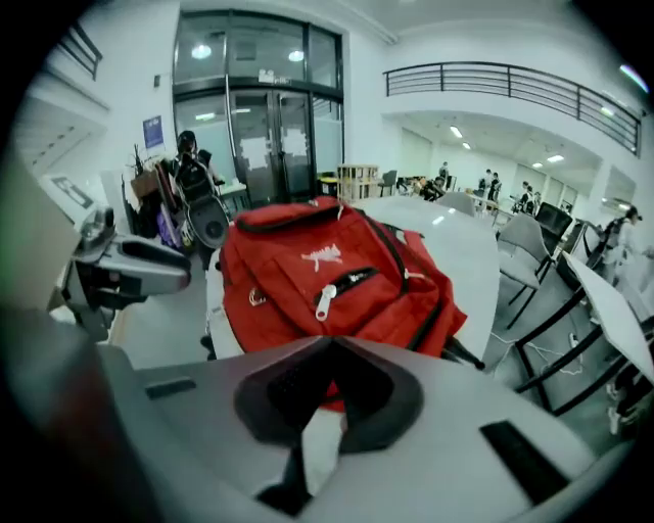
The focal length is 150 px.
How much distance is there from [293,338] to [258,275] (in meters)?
0.11

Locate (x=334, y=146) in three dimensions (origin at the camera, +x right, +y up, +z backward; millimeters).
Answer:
(59, 2718, -3177)

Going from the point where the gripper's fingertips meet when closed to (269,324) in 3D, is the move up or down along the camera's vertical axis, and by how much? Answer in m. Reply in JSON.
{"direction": "down", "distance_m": 0.040}

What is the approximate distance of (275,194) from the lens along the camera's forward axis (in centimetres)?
291.2

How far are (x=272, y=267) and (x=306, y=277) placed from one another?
58mm

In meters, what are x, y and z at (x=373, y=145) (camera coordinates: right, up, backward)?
(1.055, 2.948, -3.336)

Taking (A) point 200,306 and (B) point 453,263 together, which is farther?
(A) point 200,306

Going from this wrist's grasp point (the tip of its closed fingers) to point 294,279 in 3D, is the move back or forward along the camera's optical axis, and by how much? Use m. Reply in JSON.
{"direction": "forward", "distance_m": 0.101}

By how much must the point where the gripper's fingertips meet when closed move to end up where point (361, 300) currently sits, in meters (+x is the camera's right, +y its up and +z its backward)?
(0.047, -0.002, -0.098)

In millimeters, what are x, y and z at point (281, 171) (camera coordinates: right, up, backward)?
(-1012, 1796, -2751)

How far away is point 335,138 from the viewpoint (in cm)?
308.3

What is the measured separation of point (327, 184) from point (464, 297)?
354.0 cm

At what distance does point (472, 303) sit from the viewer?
23.3 centimetres

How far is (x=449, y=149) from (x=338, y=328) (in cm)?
592.8

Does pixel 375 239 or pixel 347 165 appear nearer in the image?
pixel 375 239

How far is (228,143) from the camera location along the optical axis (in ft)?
6.37

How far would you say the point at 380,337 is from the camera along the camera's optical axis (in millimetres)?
176

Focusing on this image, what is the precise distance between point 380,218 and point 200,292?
5.935ft

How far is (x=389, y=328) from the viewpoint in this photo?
0.19 meters

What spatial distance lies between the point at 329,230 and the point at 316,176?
11.503 ft

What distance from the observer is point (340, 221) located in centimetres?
30.0

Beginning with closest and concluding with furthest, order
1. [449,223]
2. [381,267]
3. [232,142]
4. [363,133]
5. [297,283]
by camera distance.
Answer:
[297,283] → [381,267] → [449,223] → [232,142] → [363,133]

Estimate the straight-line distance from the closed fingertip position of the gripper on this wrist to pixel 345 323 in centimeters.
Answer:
8.9

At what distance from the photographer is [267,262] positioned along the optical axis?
228 millimetres

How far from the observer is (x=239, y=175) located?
2312 millimetres

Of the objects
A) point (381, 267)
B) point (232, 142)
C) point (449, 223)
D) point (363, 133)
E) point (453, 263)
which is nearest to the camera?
point (381, 267)

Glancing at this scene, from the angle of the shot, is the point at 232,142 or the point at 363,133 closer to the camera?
the point at 232,142
